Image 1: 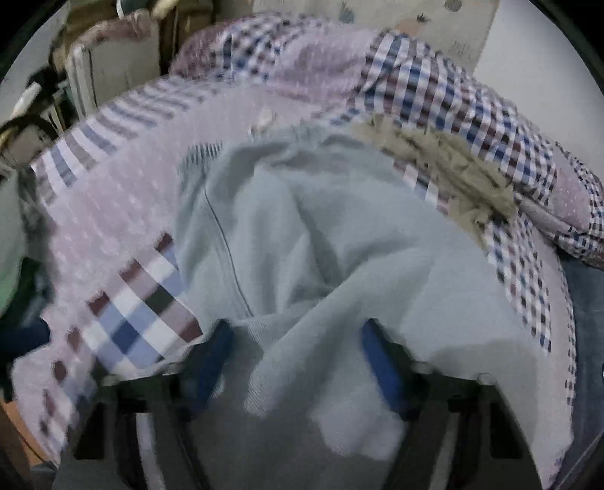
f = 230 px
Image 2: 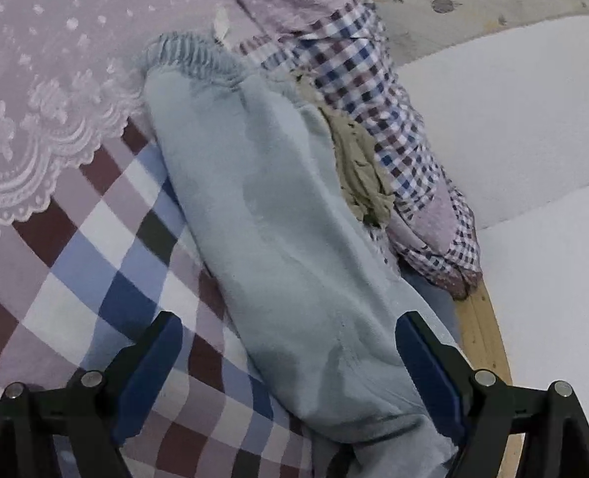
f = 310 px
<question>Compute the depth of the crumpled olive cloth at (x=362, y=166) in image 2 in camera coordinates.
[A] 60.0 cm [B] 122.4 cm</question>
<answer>[A] 60.0 cm</answer>
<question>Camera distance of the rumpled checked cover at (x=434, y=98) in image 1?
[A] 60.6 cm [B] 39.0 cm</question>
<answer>[B] 39.0 cm</answer>
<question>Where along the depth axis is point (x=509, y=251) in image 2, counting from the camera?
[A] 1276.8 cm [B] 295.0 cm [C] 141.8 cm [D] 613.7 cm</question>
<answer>[C] 141.8 cm</answer>
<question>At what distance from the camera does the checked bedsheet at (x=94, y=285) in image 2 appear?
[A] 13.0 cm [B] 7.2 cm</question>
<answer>[A] 13.0 cm</answer>
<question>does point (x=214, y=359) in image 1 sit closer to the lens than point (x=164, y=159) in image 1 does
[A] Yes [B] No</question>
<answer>[A] Yes</answer>
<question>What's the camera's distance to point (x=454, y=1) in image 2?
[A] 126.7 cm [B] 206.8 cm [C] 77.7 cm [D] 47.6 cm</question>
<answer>[C] 77.7 cm</answer>
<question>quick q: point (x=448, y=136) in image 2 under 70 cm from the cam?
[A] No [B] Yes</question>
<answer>[A] No</answer>
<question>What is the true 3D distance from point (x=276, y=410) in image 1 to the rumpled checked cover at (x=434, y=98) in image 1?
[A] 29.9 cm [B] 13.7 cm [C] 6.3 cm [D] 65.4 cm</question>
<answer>[D] 65.4 cm</answer>
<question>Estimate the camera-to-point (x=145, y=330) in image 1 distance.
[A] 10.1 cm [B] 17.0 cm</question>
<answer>[B] 17.0 cm</answer>
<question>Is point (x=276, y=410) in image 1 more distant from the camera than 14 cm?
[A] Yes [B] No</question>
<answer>[B] No</answer>
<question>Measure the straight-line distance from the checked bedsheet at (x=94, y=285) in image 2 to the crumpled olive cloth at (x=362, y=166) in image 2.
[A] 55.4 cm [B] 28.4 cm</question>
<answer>[A] 55.4 cm</answer>
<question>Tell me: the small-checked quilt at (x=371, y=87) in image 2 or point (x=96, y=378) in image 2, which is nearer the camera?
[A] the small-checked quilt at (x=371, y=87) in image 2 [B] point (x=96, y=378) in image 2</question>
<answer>[B] point (x=96, y=378) in image 2</answer>
